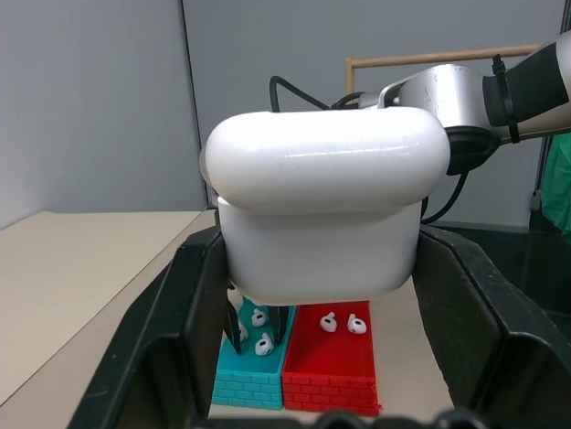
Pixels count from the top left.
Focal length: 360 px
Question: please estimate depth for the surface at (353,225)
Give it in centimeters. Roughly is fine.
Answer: 9 cm.

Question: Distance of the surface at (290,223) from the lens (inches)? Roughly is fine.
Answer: 3 in.

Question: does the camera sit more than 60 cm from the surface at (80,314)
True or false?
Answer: False.

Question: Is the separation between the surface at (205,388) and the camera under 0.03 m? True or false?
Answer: False.

